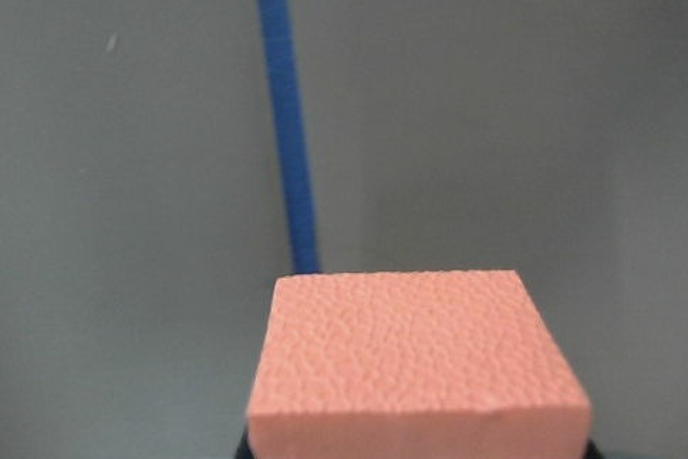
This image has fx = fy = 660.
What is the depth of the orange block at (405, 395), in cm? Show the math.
Physical size ≈ 6.0 cm
Opposite edges: (252, 395), (584, 395)
Size in pixels = 584 - 252 = 332 px
Distance from the camera = focal length × physical size / size in pixels = 660 × 6.0 / 332 = 11.9 cm
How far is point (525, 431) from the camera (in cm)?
11.8
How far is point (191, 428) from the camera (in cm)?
23.0
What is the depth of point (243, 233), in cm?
22.1
